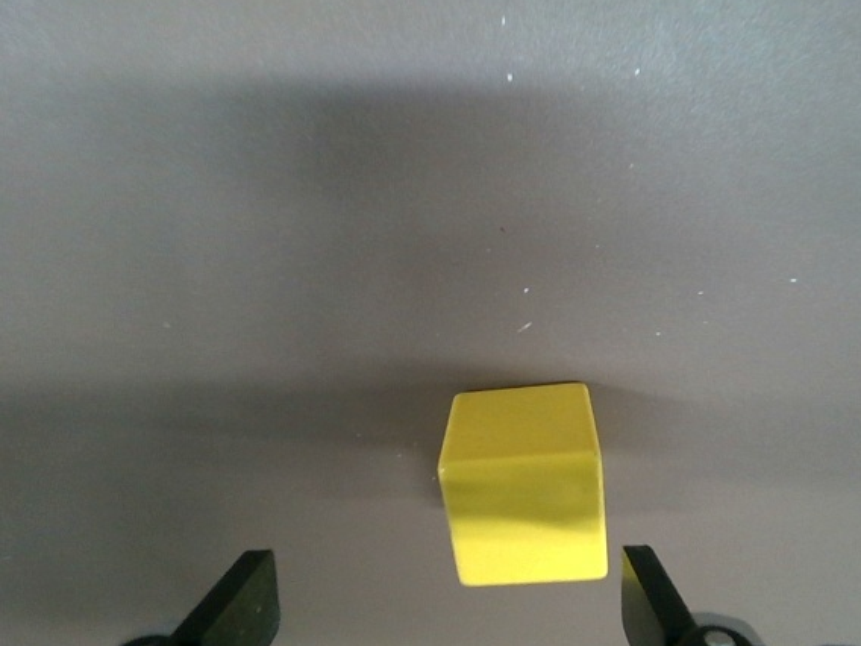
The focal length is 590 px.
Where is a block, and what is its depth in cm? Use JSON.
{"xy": [520, 466], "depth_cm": 17.4}
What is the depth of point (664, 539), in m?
0.24
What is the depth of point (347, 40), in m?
0.18
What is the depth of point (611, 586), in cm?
25.4
